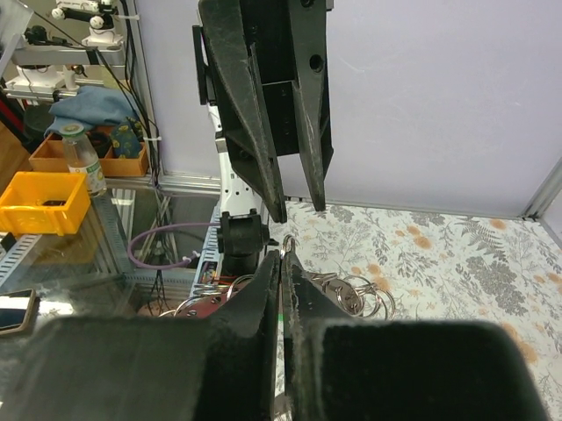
**What distance is the spot at pixel (155,145) from the camera at?**
About 837 mm.

**What distance is the spot at pixel (38,96) from the camera at?**
About 1163 mm.

**What distance is the spot at pixel (146,93) from the camera at?**
About 752 mm.

**What distance is the spot at pixel (45,203) from the camera at?**
About 769 mm.

